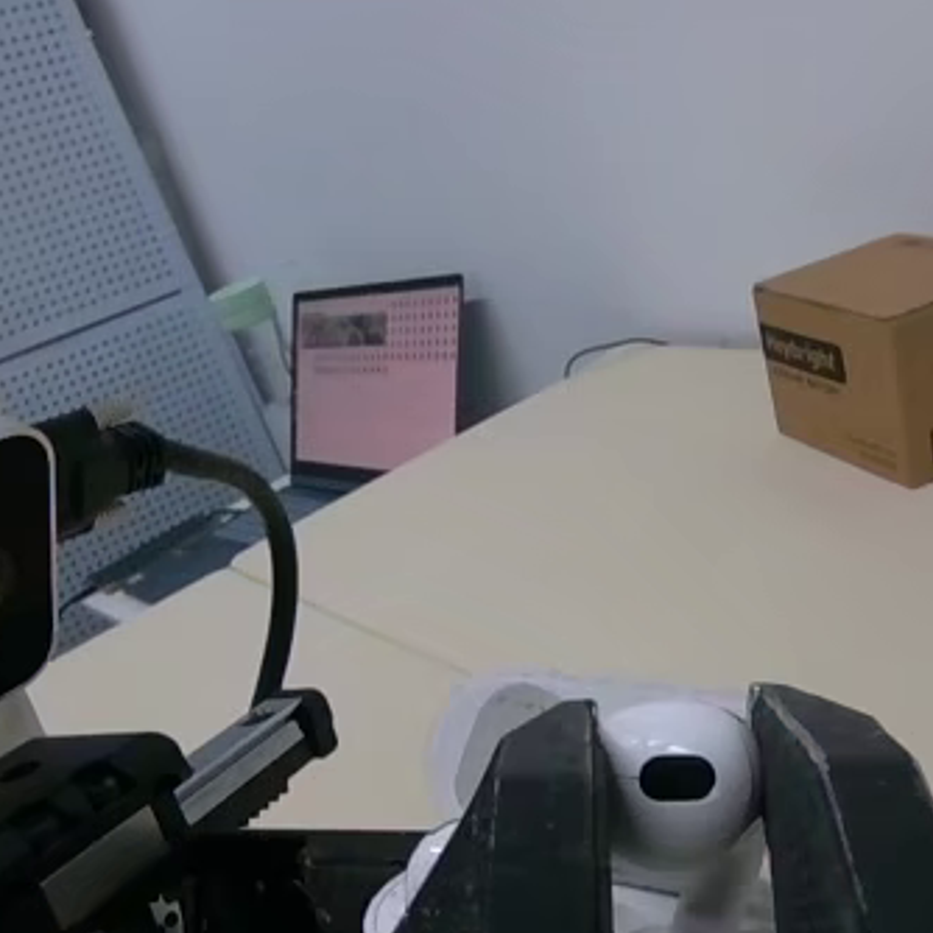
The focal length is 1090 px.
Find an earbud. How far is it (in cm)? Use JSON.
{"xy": [680, 755], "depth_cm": 9.3}
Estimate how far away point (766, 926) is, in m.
0.103
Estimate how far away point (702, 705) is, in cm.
9.8
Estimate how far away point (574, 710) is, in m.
0.092
